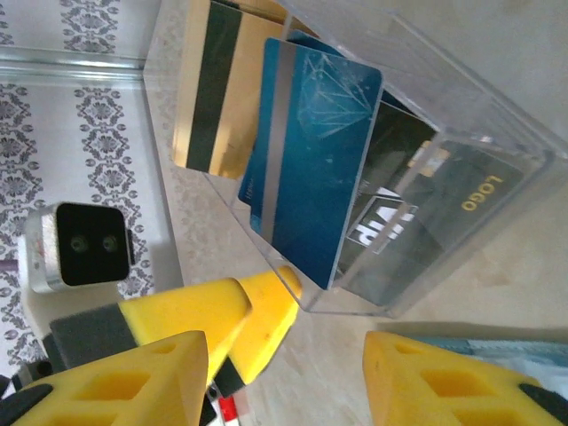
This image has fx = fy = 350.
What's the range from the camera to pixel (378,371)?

8.0cm

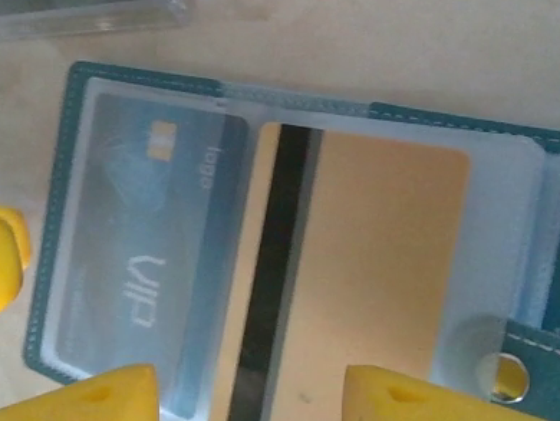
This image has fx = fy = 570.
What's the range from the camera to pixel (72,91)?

17.9cm

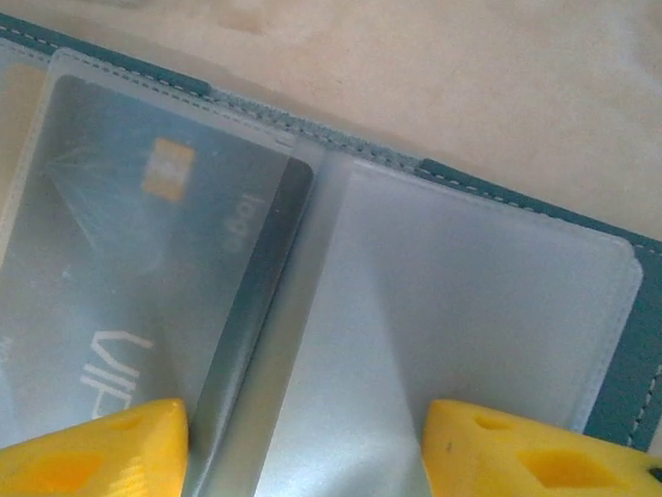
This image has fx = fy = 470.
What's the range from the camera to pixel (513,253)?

8.5cm

